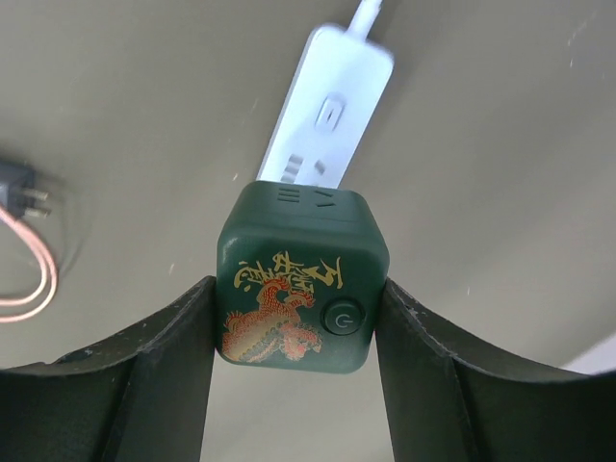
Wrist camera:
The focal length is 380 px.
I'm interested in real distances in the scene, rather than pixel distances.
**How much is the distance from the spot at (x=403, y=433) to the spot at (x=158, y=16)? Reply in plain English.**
It comes to 21.8cm.

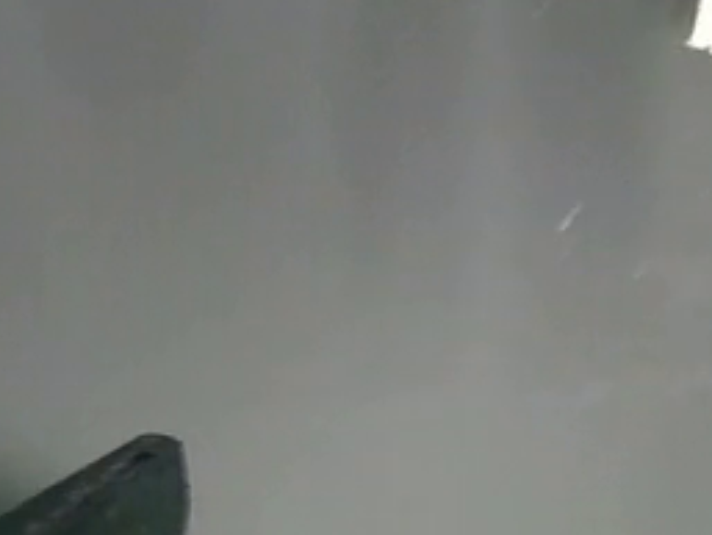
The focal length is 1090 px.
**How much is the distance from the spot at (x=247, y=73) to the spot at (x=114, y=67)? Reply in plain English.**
It comes to 2.5cm.

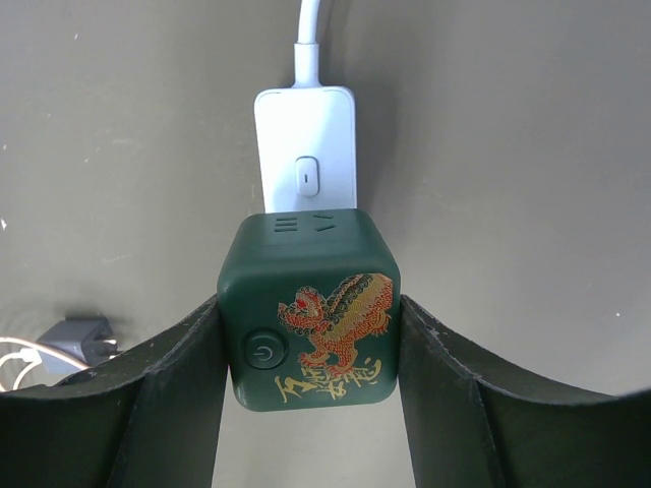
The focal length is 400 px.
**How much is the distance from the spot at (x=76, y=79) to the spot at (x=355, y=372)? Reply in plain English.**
It comes to 20.0cm.

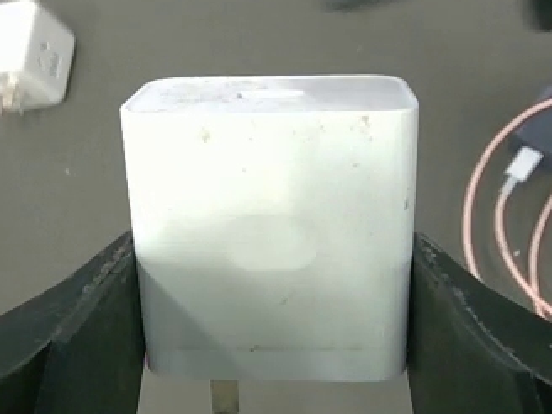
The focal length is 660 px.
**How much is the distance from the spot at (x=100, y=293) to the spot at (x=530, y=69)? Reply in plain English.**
It comes to 32.0cm.

